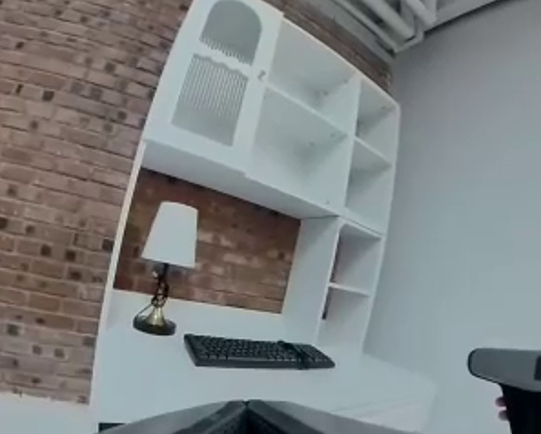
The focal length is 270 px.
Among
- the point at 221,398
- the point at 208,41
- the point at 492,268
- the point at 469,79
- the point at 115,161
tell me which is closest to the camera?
the point at 221,398

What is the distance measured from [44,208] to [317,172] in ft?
3.408

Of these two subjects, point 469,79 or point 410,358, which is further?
point 469,79

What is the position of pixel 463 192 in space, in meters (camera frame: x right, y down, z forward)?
(0.931, -0.147, 1.221)

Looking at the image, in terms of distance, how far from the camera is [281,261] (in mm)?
1230

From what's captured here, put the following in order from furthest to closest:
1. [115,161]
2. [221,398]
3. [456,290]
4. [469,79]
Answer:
[469,79] > [456,290] > [115,161] > [221,398]

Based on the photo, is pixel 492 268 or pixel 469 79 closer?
pixel 492 268

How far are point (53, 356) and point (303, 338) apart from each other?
0.928 meters

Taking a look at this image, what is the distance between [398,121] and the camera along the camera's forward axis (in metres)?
1.260

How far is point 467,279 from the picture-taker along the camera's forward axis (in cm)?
108.5

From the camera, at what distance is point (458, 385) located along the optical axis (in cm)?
93.6

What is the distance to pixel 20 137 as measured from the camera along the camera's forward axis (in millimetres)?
724

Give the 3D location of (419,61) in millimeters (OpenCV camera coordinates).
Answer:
(963, -1031, 1629)

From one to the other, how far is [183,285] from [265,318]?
1.173 ft

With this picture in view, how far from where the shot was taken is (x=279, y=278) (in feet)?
3.999

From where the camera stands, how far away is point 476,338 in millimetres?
962

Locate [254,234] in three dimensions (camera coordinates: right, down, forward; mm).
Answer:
(-69, 72, 1164)

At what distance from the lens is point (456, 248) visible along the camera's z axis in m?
1.174

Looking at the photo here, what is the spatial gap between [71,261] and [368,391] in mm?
1005

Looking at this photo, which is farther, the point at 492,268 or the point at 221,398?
the point at 492,268

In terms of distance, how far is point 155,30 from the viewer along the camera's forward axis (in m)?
1.001

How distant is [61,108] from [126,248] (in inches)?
22.08

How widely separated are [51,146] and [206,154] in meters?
0.571
